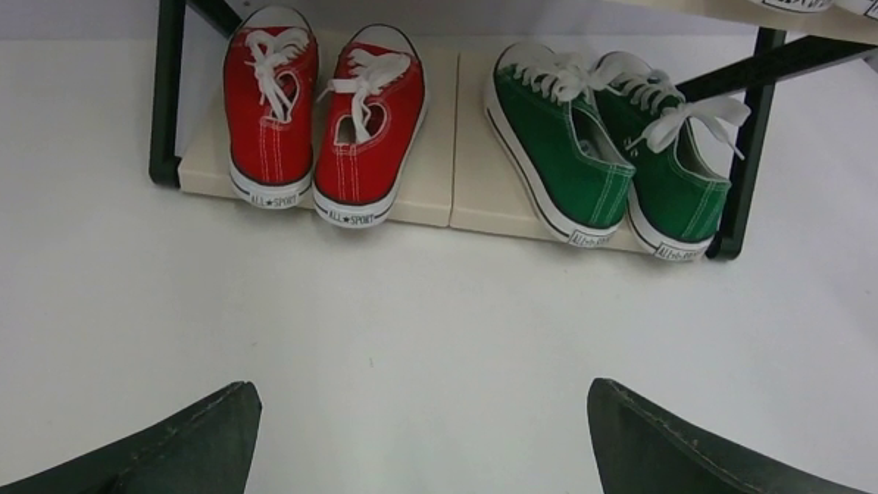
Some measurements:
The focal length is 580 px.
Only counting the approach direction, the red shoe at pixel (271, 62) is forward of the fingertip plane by 38 centimeters.
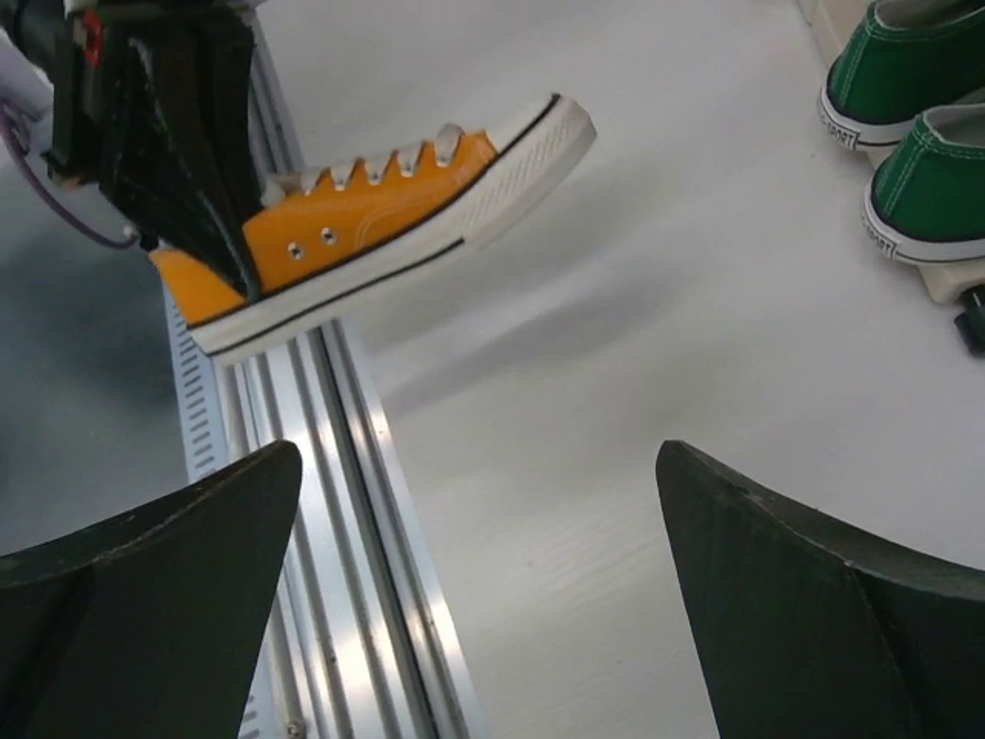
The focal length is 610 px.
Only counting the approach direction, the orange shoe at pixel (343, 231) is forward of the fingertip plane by 16 centimeters.
